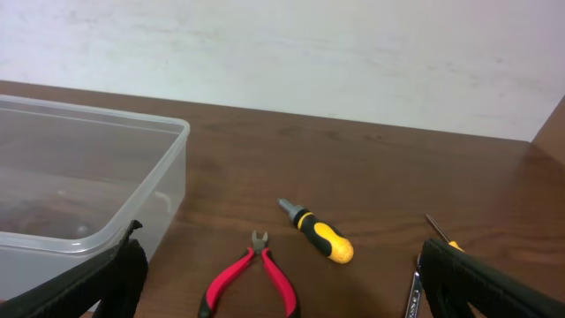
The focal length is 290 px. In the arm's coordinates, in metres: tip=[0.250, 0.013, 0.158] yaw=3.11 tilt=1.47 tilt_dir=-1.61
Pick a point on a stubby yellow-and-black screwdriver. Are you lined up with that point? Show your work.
Stubby yellow-and-black screwdriver: pixel (320, 234)
Going straight down, the gripper lands: below the image
Gap right in the image ≈ 0.052 m
Gap up in the image ≈ 0.154 m
Image right, in the arm's axes = (cos(yaw), sin(yaw)) = (cos(3.11), sin(3.11)) = (-1.000, 0.032)
Image up, in the arm's axes = (-sin(yaw), cos(yaw)) = (-0.032, -1.000)
Move = gap right × image right + gap up × image up = 0.052 × (-1.000, 0.032) + 0.154 × (-0.032, -1.000) = (-0.057, -0.152) m
Goal = tip + move = (0.250, 0.013) + (-0.057, -0.152) = (0.193, -0.139) m
Length of the move = √((-0.057)² + (-0.152)²) = 0.162 m
Lined up (within 0.02 m)? 0.162 ≥ 0.02, so no
